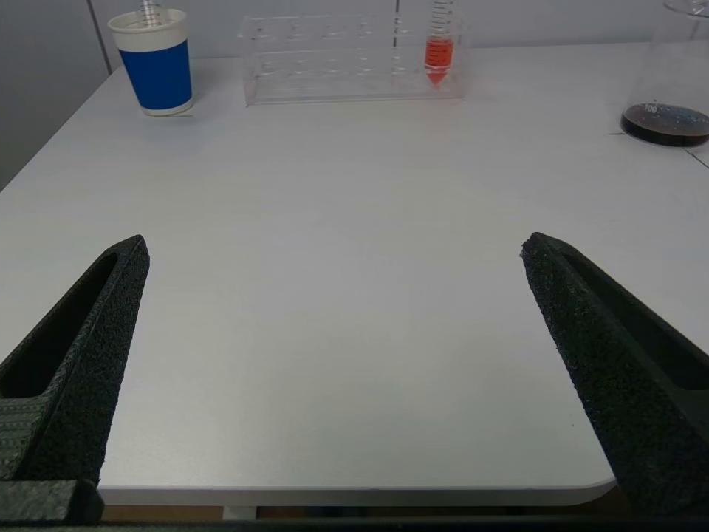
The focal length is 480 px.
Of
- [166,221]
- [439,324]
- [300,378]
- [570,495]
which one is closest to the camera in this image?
[570,495]

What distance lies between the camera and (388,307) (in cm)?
29.8

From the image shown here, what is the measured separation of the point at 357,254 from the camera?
0.335 m

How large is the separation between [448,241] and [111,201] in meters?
0.276

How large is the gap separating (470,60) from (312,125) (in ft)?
0.895

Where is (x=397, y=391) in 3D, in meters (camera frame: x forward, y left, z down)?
(0.253, -0.022, 0.066)

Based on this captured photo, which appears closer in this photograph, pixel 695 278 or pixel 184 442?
pixel 184 442

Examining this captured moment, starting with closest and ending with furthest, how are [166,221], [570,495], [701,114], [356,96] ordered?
[570,495] → [166,221] → [701,114] → [356,96]

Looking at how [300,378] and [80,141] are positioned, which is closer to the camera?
[300,378]

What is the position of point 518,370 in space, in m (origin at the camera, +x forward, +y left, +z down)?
(0.266, -0.087, 0.056)

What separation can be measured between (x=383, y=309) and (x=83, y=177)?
308 mm

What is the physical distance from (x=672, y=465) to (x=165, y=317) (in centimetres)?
26.9

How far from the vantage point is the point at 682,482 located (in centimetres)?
7.4

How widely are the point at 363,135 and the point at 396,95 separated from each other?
0.105 m

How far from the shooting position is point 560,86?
568 millimetres

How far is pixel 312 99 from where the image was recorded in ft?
1.771

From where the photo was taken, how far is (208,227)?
357 mm

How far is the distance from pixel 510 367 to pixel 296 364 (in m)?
0.116

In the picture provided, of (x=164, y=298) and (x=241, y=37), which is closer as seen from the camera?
(x=164, y=298)

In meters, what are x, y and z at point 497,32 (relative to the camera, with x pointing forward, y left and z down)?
(0.670, -0.194, -0.319)

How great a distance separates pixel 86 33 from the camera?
63.8 centimetres

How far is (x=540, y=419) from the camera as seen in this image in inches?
9.64

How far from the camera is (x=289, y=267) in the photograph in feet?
1.060
